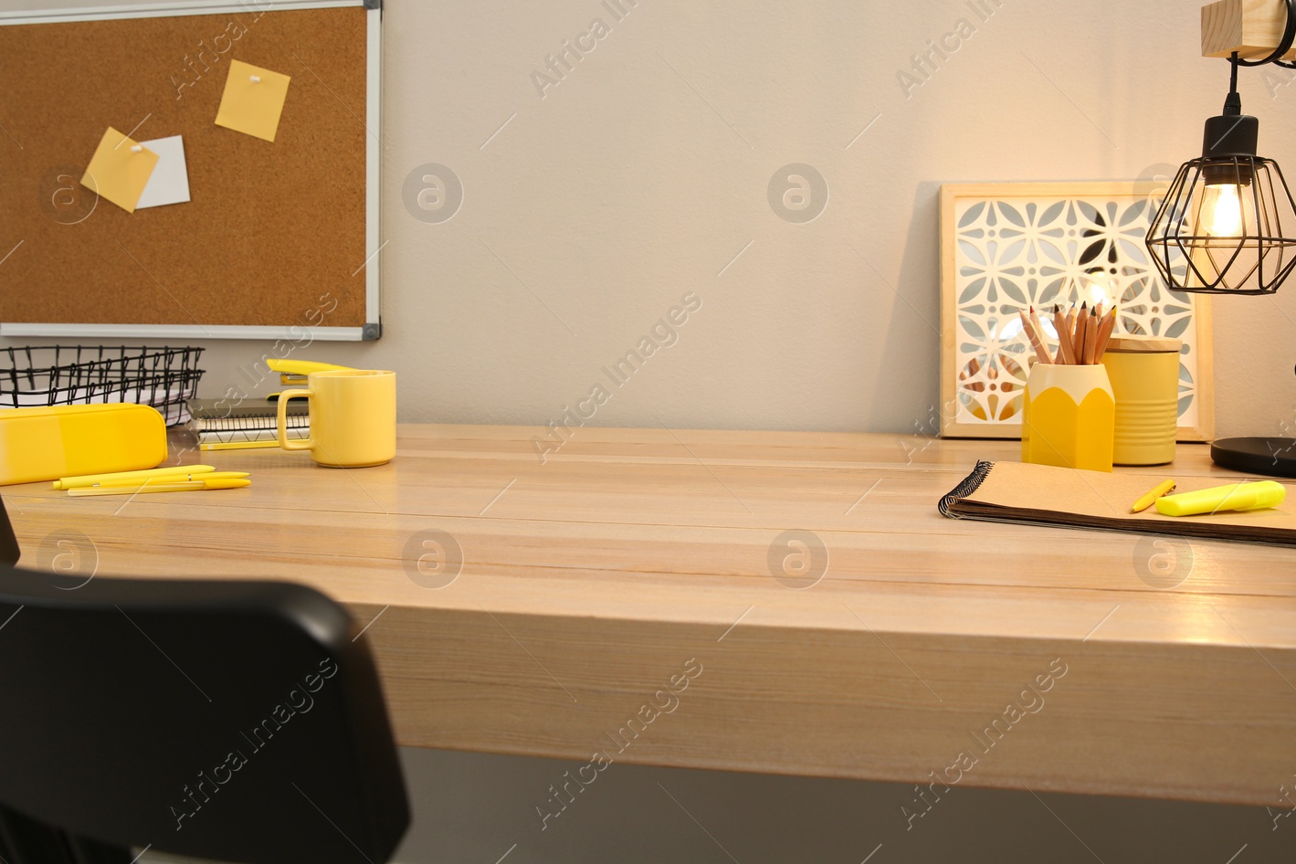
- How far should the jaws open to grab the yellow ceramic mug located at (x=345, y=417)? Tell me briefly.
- Best guess: 8.5 cm.
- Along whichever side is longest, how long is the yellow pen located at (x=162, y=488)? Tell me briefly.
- About 14.3 cm, I think.
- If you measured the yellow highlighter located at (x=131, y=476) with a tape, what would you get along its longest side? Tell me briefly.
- That's around 12.8 cm.
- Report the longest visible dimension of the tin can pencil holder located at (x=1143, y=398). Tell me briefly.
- Around 11.2 cm long.
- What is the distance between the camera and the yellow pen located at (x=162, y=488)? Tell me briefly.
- 81.9 cm, roughly.
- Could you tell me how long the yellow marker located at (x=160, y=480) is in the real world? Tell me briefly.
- It's 14.9 cm long.
